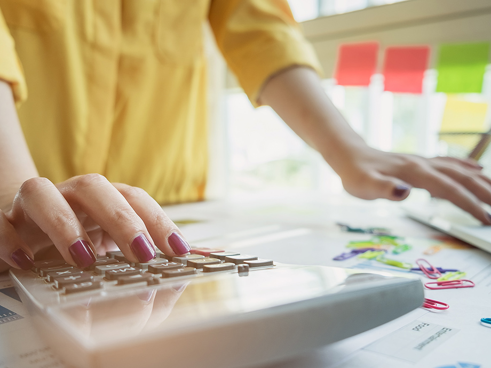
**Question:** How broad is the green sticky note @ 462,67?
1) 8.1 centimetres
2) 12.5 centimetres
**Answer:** 1)

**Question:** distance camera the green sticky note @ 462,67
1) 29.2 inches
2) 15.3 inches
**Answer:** 1)

